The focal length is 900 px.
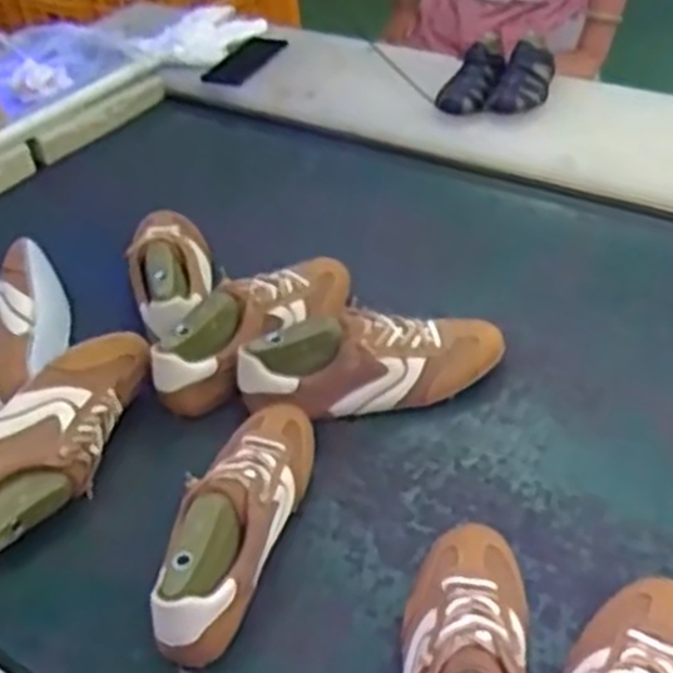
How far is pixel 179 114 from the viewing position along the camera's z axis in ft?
4.774

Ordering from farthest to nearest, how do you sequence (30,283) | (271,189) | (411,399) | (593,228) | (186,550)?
(271,189)
(593,228)
(30,283)
(411,399)
(186,550)

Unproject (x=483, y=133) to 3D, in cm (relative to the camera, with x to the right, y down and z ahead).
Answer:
(20.6, -28.4, 126.9)

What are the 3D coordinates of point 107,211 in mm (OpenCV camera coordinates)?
(-298, -163, 1191)

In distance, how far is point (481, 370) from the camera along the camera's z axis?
2.970 ft

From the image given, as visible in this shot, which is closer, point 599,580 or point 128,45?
point 599,580

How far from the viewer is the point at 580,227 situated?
1.124m

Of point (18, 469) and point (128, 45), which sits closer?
point (18, 469)

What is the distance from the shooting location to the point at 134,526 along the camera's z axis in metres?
0.820

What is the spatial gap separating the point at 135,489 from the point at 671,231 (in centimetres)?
69.3

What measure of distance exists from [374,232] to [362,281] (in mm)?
126

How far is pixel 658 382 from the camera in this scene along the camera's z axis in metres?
0.892

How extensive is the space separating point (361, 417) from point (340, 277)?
0.189 meters

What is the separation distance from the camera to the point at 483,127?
4.177 feet

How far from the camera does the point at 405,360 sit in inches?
35.12

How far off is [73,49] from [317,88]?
44.3cm

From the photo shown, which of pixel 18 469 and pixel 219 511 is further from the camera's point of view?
pixel 18 469

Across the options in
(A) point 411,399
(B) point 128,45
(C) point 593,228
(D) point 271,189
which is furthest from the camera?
(B) point 128,45

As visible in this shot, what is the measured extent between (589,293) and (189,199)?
55.3 cm

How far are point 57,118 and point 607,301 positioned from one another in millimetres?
874

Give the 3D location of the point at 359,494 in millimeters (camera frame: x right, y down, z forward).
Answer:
(21, 146, 830)

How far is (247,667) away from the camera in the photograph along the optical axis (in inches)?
28.14

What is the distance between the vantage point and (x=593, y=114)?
1223 millimetres
